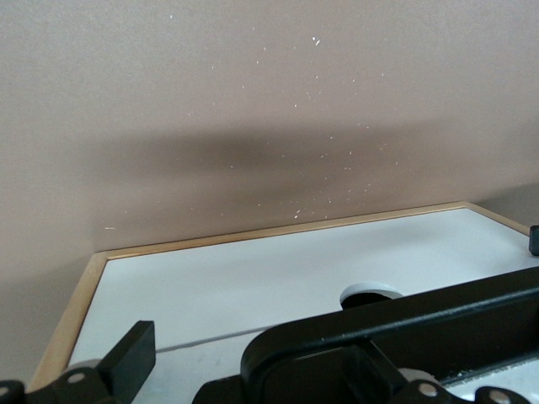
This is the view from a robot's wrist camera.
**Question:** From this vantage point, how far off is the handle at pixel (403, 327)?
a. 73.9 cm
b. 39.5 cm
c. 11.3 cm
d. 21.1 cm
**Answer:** c.

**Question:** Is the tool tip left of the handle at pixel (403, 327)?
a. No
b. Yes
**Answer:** b.

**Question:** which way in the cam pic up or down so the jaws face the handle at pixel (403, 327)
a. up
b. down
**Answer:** a.

